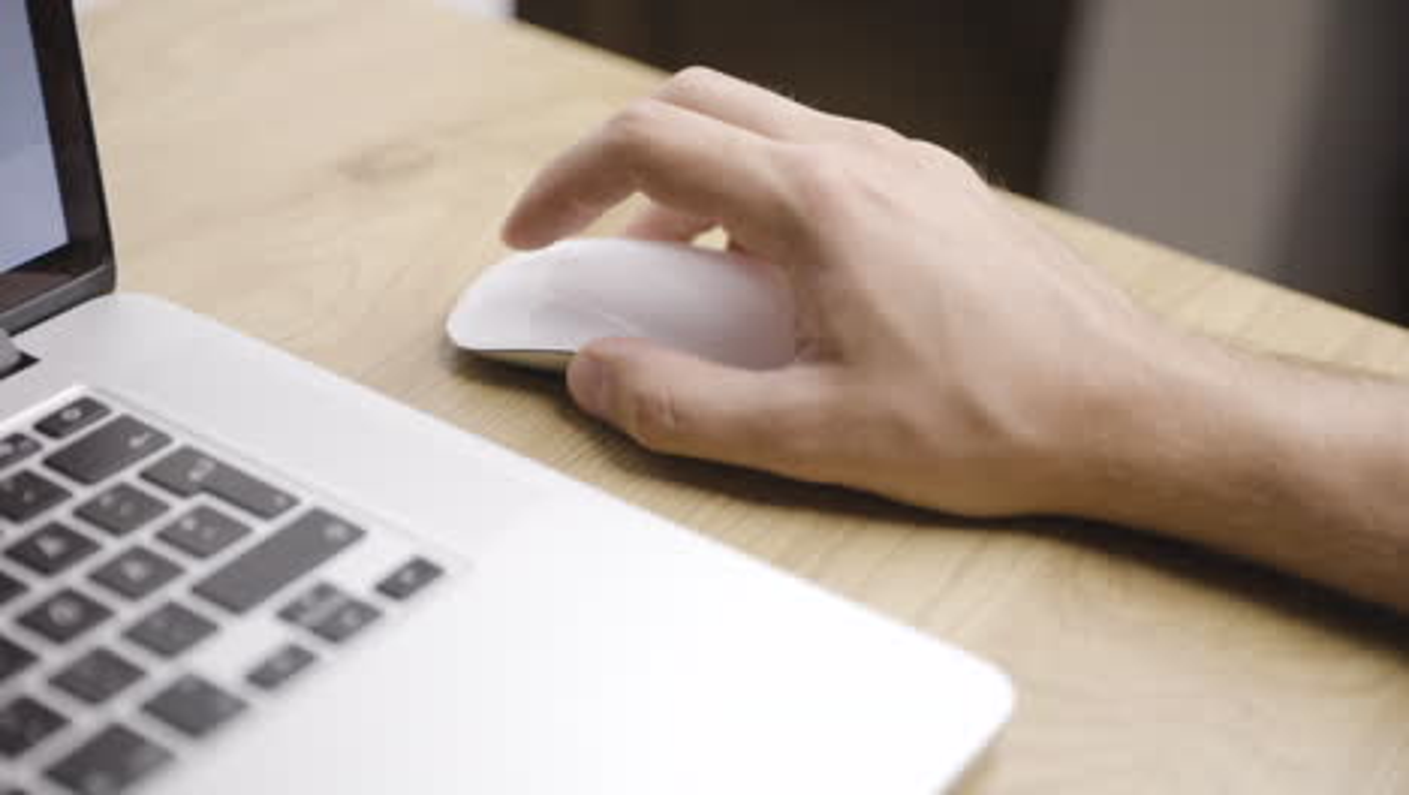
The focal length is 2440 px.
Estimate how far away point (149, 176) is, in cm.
78.1
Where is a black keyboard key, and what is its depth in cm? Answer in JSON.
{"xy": [278, 561], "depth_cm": 57.2}
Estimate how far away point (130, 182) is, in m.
0.777
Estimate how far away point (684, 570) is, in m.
0.594
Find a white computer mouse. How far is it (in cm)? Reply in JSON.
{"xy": [627, 305], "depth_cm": 68.3}
